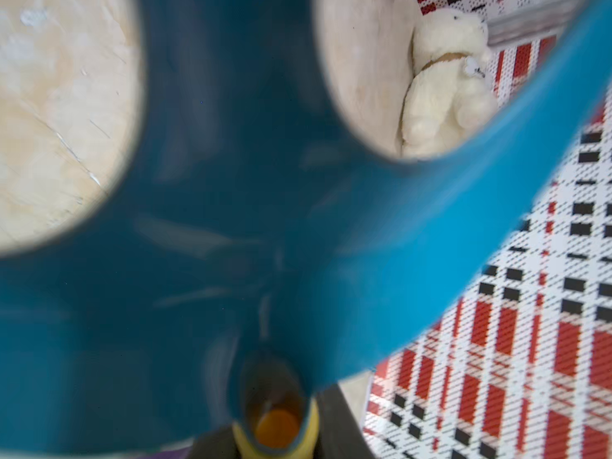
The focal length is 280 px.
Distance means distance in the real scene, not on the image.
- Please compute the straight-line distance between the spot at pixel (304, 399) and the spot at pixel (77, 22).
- 0.23 m
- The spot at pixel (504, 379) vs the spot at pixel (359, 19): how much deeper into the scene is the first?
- 0.08 m
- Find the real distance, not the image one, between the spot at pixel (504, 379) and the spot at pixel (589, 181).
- 0.31 m
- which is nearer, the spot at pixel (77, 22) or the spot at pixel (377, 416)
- the spot at pixel (77, 22)
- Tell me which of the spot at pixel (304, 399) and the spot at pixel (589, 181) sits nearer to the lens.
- the spot at pixel (304, 399)
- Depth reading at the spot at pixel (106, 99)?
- 0.17 m
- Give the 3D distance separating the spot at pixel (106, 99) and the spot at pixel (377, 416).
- 0.63 m
